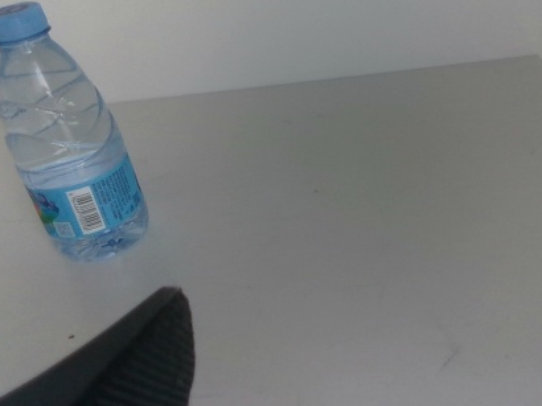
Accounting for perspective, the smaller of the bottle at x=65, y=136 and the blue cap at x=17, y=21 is the blue cap.
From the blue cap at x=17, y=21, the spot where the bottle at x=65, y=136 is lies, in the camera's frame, 0.014 meters to the right, 0.062 meters down and 0.026 meters forward.
